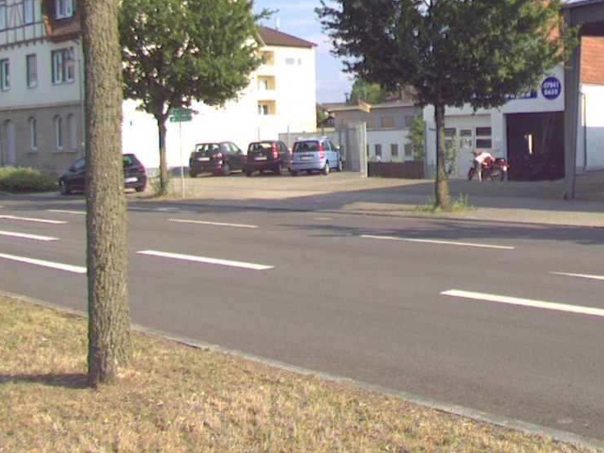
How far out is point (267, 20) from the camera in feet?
87.7

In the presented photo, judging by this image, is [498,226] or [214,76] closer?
[498,226]

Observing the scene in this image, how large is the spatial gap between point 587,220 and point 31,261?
1011 cm

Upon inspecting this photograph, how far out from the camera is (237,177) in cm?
3867

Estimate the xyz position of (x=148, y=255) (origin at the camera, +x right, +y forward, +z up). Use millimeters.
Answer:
(-2251, 12828, -398)

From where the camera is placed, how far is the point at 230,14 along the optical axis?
26.3 m

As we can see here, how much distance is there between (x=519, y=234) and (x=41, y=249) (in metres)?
8.00

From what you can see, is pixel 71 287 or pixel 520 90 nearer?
pixel 71 287

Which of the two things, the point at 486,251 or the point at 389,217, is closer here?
the point at 486,251

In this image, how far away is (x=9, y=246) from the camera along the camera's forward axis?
14.9 m

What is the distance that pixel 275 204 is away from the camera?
24.0m

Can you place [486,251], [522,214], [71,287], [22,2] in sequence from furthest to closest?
[22,2]
[522,214]
[486,251]
[71,287]

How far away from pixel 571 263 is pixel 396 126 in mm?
61852

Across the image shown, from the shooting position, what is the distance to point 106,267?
11440mm

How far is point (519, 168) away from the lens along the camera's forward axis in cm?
3673

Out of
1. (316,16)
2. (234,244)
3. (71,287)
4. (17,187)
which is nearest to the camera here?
(71,287)

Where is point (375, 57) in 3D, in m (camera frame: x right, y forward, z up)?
(1.79, 19.53, 3.98)

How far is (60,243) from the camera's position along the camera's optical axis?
48.4 ft

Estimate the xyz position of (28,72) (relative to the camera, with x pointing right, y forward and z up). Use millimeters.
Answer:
(-13148, 41543, 7356)

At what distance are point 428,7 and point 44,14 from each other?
85.6 ft

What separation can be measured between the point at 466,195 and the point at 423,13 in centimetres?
665

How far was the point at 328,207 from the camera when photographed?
22.1 m

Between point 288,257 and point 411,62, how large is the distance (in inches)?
368
